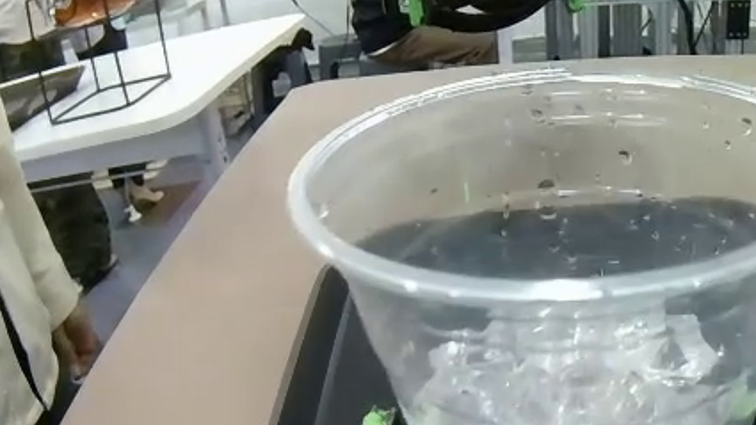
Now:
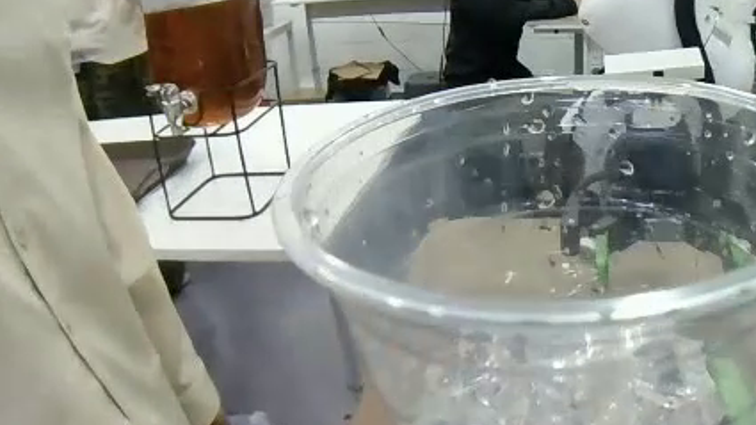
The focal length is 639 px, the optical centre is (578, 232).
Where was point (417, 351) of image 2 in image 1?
on the gripper
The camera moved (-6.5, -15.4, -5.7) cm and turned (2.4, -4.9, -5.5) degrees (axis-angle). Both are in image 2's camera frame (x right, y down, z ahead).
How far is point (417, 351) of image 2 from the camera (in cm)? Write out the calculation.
Same point in image 1: it moves with the camera, so can't triangulate
Depth by eye ≈ 8.2 cm
